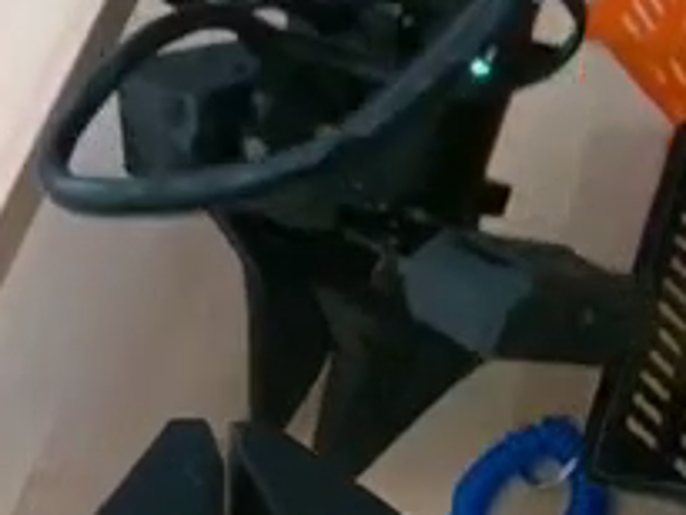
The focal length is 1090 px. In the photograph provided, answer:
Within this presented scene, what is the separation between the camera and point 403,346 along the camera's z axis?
0.311m

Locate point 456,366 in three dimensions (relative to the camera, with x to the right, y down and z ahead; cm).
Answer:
(3.0, 3.1, 32.2)

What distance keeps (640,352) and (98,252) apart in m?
0.264

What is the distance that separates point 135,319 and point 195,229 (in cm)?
4.7

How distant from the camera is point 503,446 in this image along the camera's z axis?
0.346 metres

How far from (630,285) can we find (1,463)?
27.6 cm

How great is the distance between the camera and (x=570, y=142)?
1.335ft

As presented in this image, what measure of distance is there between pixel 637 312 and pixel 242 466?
204 millimetres

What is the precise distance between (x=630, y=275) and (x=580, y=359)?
2.4 centimetres

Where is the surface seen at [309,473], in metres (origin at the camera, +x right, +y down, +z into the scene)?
(-0.003, 0.018, 0.092)

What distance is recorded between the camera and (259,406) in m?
0.367

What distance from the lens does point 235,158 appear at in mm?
279

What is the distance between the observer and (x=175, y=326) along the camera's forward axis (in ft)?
1.442

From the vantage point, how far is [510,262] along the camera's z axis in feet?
0.851

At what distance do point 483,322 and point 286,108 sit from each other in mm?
73

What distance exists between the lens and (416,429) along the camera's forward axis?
0.367m

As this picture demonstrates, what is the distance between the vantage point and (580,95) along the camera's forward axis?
417 mm

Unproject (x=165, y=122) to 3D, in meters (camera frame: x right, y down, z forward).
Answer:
(-0.047, -0.035, 0.281)
